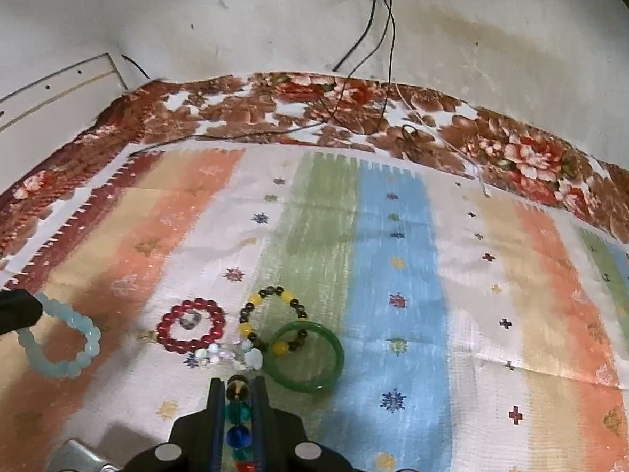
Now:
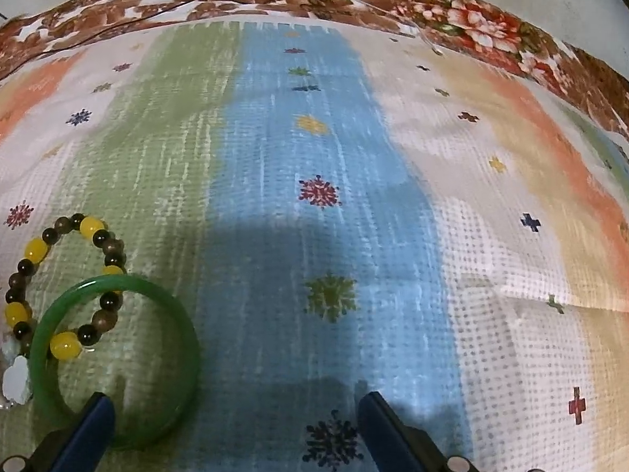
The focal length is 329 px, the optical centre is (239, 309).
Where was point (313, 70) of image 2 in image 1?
[402, 217]
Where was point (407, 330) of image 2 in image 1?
[426, 364]
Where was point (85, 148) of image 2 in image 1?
[273, 246]
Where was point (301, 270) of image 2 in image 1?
[386, 334]
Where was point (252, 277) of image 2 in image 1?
[365, 334]
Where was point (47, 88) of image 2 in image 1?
[219, 177]
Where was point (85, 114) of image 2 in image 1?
[264, 217]
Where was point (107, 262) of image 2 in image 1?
[300, 316]
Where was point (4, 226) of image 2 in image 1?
[223, 278]
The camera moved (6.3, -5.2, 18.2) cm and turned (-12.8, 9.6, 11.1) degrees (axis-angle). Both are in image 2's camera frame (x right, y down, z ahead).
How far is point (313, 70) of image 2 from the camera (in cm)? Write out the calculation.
Same point in image 1: (402, 217)
Lens distortion: too large to triangulate
Depth ≈ 23.2 cm
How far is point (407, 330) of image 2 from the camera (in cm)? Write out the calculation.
Same point in image 1: (426, 364)
Lens distortion: too large to triangulate
Depth ≈ 12.2 cm
